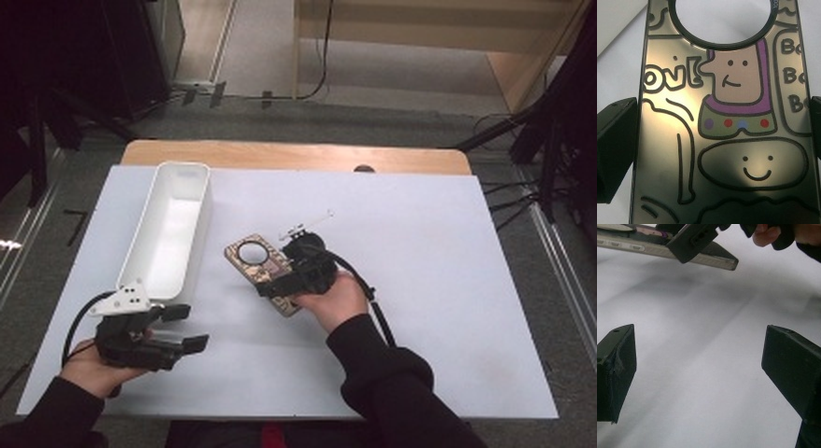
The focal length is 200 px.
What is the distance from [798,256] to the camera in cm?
42.5

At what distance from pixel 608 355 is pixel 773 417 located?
16.9cm

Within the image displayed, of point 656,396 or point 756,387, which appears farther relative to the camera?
point 756,387

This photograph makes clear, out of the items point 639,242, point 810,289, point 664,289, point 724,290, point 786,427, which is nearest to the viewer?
point 639,242

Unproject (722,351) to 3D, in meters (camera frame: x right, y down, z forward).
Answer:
(0.013, 0.016, 0.213)

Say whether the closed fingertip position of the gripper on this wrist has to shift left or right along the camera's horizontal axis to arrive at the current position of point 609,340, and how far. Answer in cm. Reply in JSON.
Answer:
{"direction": "left", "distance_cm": 3.4}

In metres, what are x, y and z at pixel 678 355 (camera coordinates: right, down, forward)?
(-0.029, 0.019, 0.189)

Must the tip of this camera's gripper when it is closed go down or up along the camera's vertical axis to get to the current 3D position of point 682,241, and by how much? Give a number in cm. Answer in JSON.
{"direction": "up", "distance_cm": 8.0}

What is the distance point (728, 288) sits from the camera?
28.2 centimetres

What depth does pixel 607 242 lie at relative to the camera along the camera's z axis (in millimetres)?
158

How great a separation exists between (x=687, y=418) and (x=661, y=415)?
0.069ft

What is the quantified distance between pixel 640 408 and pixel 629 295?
121 mm

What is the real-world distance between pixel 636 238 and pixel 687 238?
0.153 feet

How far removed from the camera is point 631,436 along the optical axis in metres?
0.135

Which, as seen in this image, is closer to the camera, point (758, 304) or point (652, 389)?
point (652, 389)

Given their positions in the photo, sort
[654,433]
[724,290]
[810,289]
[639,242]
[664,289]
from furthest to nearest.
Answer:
[810,289] > [724,290] > [664,289] > [639,242] > [654,433]

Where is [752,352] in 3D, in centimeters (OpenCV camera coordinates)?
(4.6, 1.8, 22.9)

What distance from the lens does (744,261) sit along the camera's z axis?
0.343m

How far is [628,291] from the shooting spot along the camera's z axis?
0.212 m

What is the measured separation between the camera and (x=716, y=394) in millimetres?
181

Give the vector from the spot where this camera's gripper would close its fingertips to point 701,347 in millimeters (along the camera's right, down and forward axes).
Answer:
(-2, 10, 93)

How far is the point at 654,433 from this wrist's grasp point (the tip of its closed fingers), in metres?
0.082

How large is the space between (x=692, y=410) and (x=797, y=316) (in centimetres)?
21.1

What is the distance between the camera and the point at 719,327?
23.3 cm

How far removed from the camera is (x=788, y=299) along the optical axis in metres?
0.320

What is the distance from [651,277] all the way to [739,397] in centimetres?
16.7
